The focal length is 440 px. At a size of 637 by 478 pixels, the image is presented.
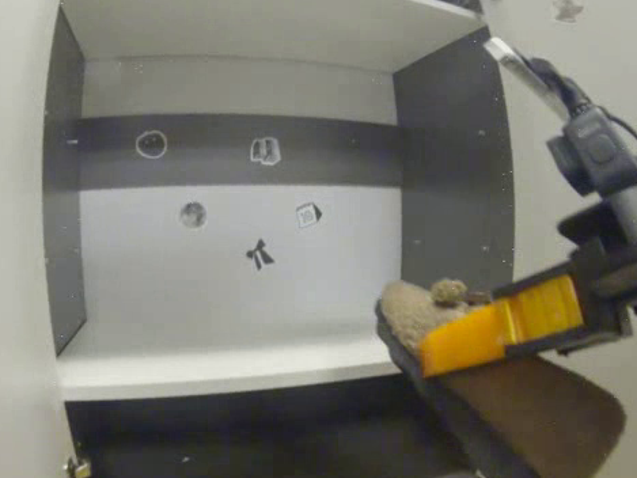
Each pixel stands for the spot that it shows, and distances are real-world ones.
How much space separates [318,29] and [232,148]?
0.235 metres

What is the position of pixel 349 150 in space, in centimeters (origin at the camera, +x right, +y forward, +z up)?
(5.2, 66.3, 15.7)

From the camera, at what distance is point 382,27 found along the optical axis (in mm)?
538

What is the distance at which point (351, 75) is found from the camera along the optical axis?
2.200ft

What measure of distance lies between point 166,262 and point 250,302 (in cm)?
13.7

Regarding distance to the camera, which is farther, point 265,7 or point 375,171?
point 375,171

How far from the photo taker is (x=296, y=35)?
0.559 metres

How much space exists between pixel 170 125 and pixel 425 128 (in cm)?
37.9

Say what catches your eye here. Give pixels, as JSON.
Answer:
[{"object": "slipper", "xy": [515, 406]}]

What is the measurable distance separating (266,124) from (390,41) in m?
0.238

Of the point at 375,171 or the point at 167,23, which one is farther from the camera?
the point at 375,171

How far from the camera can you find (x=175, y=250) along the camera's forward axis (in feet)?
1.902

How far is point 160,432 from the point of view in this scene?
1.818 feet

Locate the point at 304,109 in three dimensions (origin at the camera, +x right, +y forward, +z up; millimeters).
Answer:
(-14, 643, 227)

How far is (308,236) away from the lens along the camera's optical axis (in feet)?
2.099

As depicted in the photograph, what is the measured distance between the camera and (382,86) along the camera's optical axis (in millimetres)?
688

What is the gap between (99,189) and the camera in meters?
0.548
